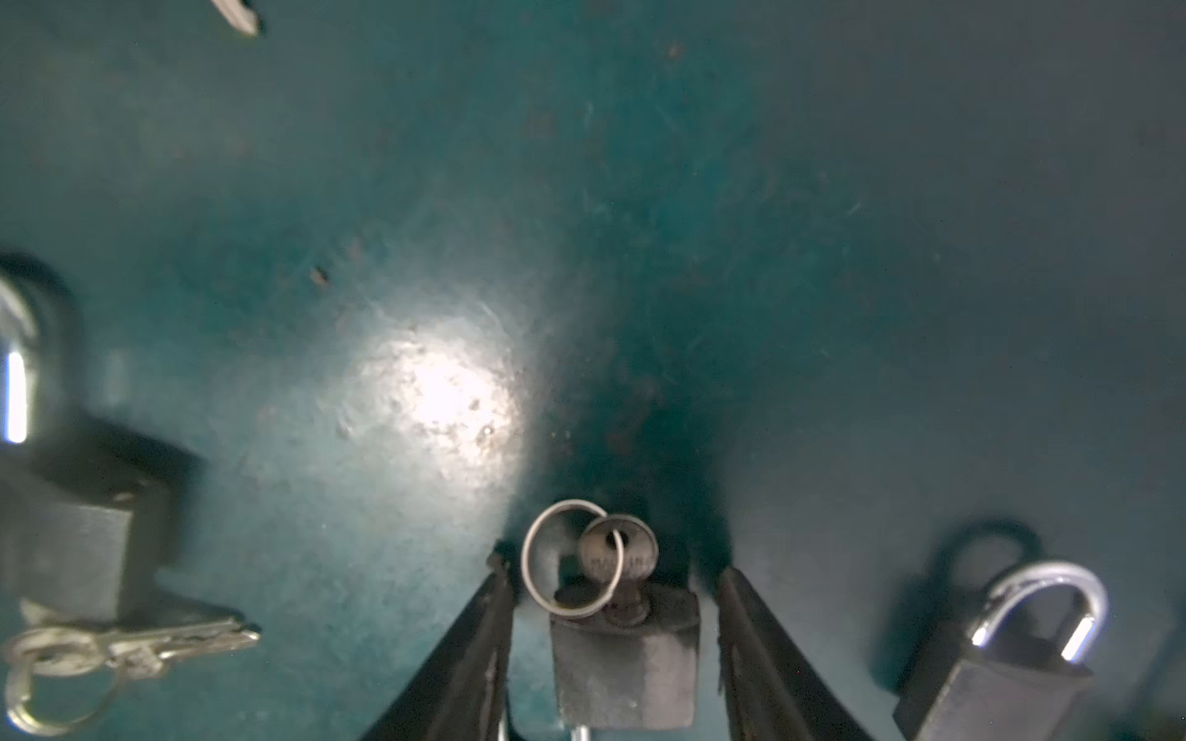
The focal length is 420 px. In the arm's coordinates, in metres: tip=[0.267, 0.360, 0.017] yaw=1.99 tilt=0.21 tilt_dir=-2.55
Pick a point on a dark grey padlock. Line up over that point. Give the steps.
Dark grey padlock: at (626, 661)
Spot straight below the gripper: (610, 595)
Gap right in the image ≈ 0.004 m
Gap up in the image ≈ -0.004 m
Image right, in the arm's axes = (cos(yaw), sin(yaw)) = (cos(1.99), sin(1.99)) = (-0.407, 0.913)
Image up, in the arm's axes = (-sin(yaw), cos(yaw)) = (-0.913, -0.407)
Move = gap right · image right + gap up · image up = 0.004 · (-0.407, 0.913) + (-0.004) · (-0.913, -0.407) = (0.002, 0.005) m
New position = tip + move = (0.267, 0.360) + (0.002, 0.005) = (0.269, 0.365) m
Length of the move = √(0.002² + 0.005²) = 0.005 m
Lined up to begin with (within 0.02 m)? 0.005 < 0.02, so yes
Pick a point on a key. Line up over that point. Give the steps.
Key: at (619, 557)
Spot straight below the gripper: (610, 595)
Gap right in the image ≈ 0.002 m
Gap up in the image ≈ 0.012 m
Image right, in the arm's axes = (cos(yaw), sin(yaw)) = (cos(1.99), sin(1.99)) = (-0.407, 0.913)
Image up, in the arm's axes = (-sin(yaw), cos(yaw)) = (-0.913, -0.407)
Move = gap right · image right + gap up · image up = 0.002 · (-0.407, 0.913) + 0.012 · (-0.913, -0.407) = (-0.012, -0.003) m
New position = tip + move = (0.267, 0.360) + (-0.012, -0.003) = (0.255, 0.357) m
Length of the move = √((-0.012)² + (-0.003)²) = 0.012 m
Lined up to begin with (within 0.02 m)? 0.012 < 0.02, so yes
